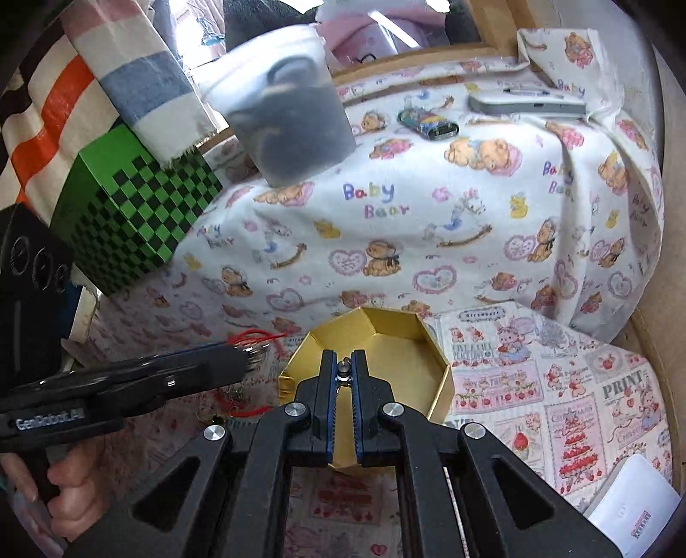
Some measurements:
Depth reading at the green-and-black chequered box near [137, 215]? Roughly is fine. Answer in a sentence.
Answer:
The depth of the green-and-black chequered box near [137, 215] is 16 cm.
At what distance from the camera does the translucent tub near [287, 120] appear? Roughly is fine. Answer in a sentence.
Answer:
The estimated depth of the translucent tub near [287, 120] from the camera is 14 cm.
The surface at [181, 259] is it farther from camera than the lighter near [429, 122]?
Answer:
yes
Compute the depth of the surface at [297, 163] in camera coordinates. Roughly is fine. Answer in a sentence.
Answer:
Along the camera's viewing axis, the surface at [297, 163] is 16 cm out.
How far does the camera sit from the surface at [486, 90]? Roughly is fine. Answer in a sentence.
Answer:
The surface at [486, 90] lies at roughly 15 cm from the camera.
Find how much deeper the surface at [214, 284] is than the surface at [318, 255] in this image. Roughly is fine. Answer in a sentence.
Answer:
The surface at [214, 284] is more remote from the camera than the surface at [318, 255] by 3 cm.
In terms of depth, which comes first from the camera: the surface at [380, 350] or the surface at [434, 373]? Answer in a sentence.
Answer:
The surface at [380, 350] and the surface at [434, 373] differ in depth, and the closer of them is the surface at [434, 373].
